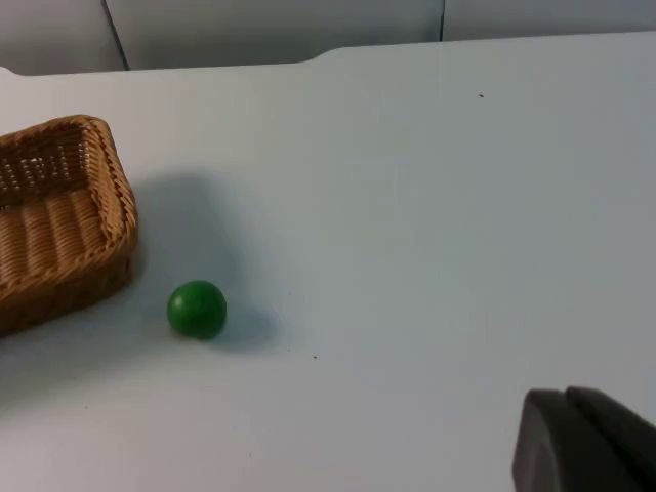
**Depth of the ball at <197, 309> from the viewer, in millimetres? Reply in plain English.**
The estimated depth of the ball at <197, 309> from the camera is 457 millimetres.

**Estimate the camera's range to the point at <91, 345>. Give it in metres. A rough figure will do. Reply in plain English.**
The camera sees the point at <91, 345> at a depth of 0.49 metres.

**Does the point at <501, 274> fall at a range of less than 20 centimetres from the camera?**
No

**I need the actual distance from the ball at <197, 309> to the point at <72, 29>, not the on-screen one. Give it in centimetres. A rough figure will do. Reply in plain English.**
The actual distance between the ball at <197, 309> and the point at <72, 29> is close to 53 centimetres.

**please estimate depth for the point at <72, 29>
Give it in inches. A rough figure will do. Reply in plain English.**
The depth of the point at <72, 29> is 31 inches.

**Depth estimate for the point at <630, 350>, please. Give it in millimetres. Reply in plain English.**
From the viewpoint of this photo, the point at <630, 350> is 448 millimetres away.

